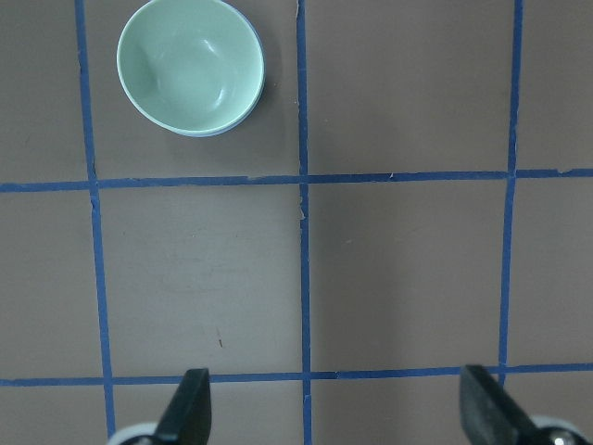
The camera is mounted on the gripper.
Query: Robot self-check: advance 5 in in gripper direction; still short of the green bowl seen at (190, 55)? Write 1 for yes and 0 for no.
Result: 1
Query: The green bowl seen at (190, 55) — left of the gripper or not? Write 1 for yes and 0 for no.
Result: 1
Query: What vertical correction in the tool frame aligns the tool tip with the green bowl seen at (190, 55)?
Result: 8.0 in up
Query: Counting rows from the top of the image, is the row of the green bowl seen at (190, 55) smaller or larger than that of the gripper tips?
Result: smaller
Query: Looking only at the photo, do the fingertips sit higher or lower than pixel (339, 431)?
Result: higher
